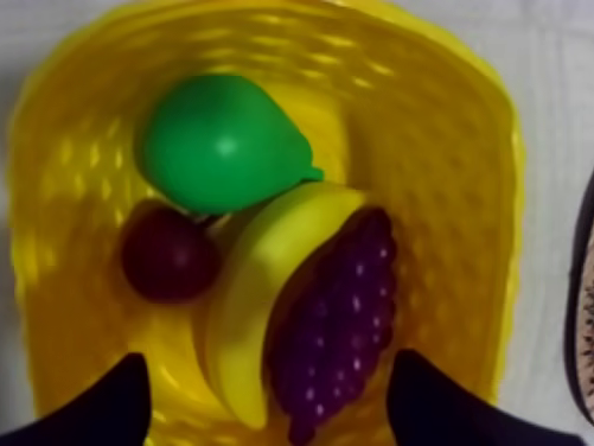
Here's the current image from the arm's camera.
Prompt: Planning a pinch grasp: is the small red fruit narrower than the 9.6 cm finger gap?
Response: Yes

Prompt: What's the minimum gripper opening that fits around the green pear?
Response: 7.3 cm

Prompt: closer to camera: the yellow basket or the small red fruit?
Response: The yellow basket

